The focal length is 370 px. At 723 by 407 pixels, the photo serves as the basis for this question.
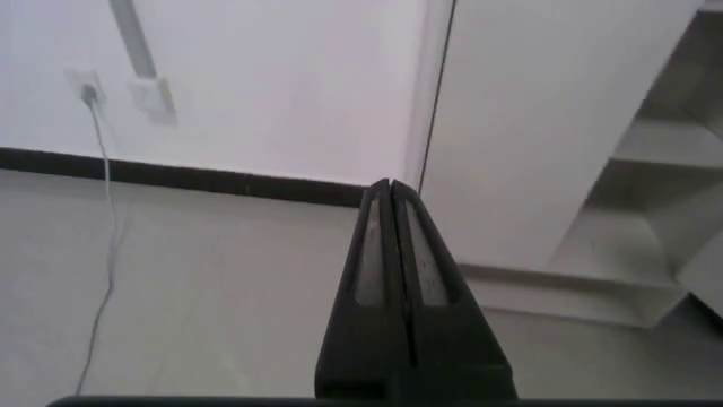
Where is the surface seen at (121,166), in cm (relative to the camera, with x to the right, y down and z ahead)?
(-55.7, -9.2, 85.3)

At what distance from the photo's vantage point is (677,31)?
36.0 centimetres

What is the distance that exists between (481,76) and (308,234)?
0.510 meters

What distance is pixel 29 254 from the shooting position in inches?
29.55

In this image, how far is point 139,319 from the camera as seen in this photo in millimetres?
665

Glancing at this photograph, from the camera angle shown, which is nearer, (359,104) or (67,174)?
(359,104)

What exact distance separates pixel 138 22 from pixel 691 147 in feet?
3.052

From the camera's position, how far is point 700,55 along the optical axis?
585 millimetres

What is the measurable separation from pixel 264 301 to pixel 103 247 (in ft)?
1.249

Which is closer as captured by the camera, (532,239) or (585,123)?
(585,123)

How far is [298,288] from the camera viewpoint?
2.342 feet

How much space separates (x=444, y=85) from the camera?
41.1 cm

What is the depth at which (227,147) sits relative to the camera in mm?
799

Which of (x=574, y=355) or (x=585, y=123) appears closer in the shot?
(x=585, y=123)

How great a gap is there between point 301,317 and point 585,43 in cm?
58.6

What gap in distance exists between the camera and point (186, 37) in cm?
66.4

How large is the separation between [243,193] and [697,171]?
86.5cm

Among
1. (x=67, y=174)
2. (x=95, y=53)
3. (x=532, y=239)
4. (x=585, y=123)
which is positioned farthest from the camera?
(x=67, y=174)

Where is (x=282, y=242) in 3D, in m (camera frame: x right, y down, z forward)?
(-0.164, 0.077, 0.786)

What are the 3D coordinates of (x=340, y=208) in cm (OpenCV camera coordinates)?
(-4.5, 0.5, 84.6)

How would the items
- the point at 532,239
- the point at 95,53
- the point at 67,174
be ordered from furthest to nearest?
the point at 67,174
the point at 95,53
the point at 532,239

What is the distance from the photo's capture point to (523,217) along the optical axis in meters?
0.537

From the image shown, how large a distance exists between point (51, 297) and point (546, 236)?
889mm
